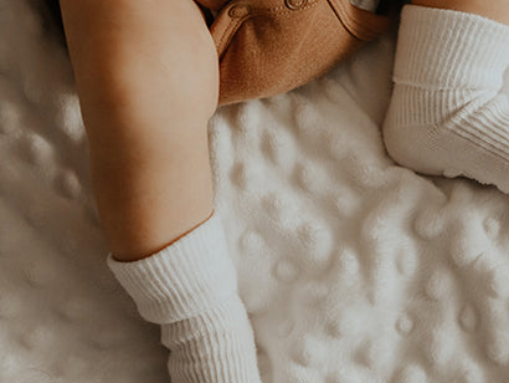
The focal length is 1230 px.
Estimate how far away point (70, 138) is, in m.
0.696
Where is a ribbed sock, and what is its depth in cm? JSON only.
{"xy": [207, 361], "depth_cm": 66.4}
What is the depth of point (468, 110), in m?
0.682
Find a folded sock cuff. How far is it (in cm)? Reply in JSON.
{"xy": [180, 275], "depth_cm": 64.4}
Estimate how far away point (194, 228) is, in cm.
64.6
